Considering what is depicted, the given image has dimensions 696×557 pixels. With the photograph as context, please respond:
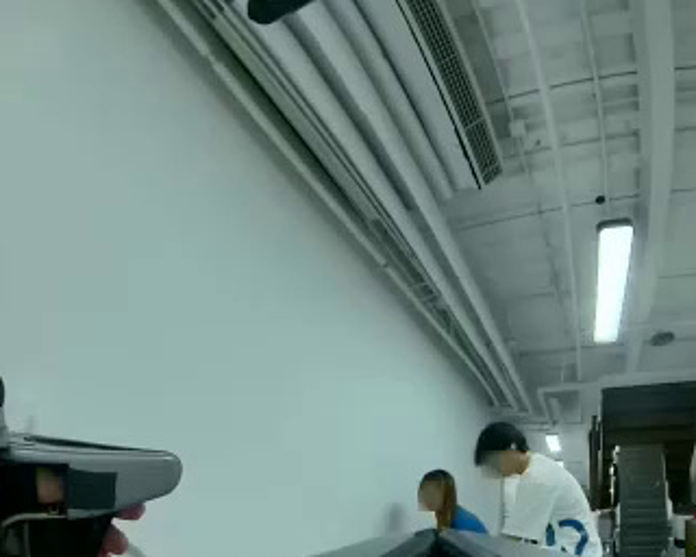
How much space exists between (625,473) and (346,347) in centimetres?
277.0

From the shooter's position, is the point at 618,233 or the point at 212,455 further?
the point at 618,233

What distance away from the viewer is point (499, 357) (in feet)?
8.34

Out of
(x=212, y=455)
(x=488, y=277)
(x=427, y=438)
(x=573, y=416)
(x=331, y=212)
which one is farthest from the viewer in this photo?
(x=573, y=416)

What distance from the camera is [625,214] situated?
154.4 cm

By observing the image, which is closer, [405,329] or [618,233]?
[618,233]

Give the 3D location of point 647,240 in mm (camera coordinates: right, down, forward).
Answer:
(1620, -328, 1404)

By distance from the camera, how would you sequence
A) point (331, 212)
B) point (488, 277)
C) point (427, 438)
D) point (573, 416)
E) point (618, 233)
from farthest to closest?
1. point (573, 416)
2. point (488, 277)
3. point (427, 438)
4. point (331, 212)
5. point (618, 233)

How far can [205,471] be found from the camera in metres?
0.95

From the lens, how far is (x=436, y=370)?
2.41 m

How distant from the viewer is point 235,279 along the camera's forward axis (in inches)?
50.48

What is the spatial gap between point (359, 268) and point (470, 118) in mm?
972

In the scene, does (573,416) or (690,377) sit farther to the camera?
(573,416)

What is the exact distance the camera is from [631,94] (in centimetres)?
114.7

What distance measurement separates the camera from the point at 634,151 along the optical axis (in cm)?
130.9

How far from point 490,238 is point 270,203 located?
1357 mm

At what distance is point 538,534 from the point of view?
2.808 feet

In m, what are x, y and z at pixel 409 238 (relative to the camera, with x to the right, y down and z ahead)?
(0.323, -0.222, 1.793)

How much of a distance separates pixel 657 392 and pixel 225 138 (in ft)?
13.02

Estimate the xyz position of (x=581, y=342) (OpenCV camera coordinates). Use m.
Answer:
(2.009, 0.472, 2.352)

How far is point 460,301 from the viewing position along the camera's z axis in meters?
2.15

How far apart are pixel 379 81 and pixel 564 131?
0.92 metres

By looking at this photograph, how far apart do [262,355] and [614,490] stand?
326.7 cm
